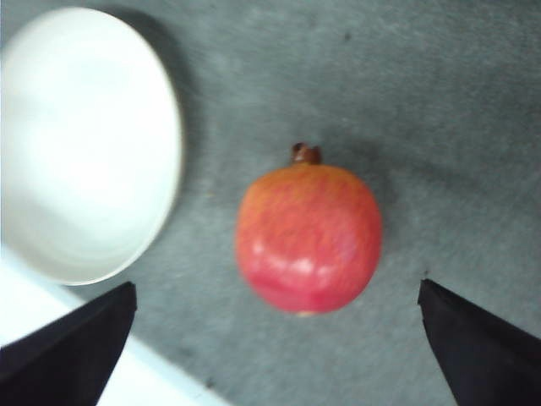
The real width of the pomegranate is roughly seventy-four millimetres.
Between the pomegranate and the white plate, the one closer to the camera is the pomegranate.
